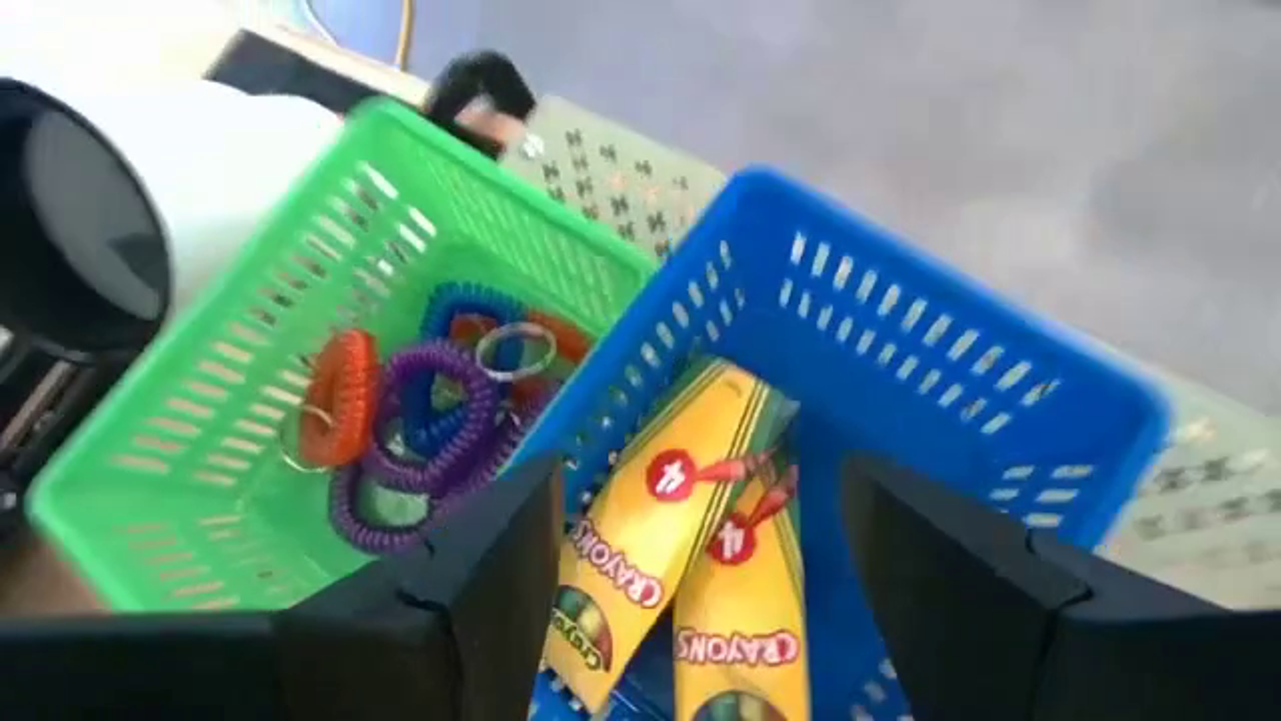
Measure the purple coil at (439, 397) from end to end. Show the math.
Real span: about 4.6 cm
Opposite edges: (417, 491), (452, 345)
Apparent span = sqrt((452 - 417)^2 + (491 - 345)^2) = 150 px
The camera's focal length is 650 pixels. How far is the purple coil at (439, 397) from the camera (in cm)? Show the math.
Distance = focal length * real span / apparent span = 650 * 4.6 / 150 = 19.9 cm
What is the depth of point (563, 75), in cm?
139.6
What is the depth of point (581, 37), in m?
1.415
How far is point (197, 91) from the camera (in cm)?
29.0
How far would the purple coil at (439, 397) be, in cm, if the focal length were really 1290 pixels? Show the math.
Distance = focal length * real span / apparent span = 1290 * 4.6 / 150 = 39.6 cm
